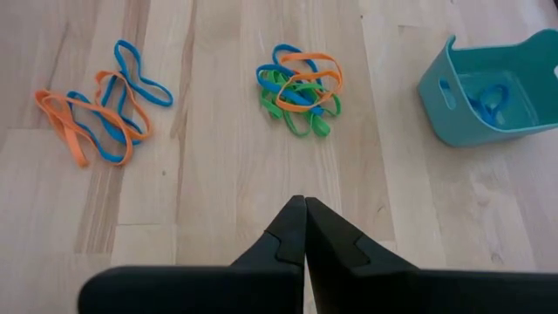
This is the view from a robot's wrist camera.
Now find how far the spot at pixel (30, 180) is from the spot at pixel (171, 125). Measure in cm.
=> 11.4 cm
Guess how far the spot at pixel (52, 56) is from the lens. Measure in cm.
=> About 25.7 cm.
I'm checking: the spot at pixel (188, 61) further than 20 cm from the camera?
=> Yes.
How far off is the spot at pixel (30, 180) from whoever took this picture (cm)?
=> About 22.1 cm.
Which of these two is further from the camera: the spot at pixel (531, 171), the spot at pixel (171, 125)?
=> The spot at pixel (531, 171) is the more distant one.
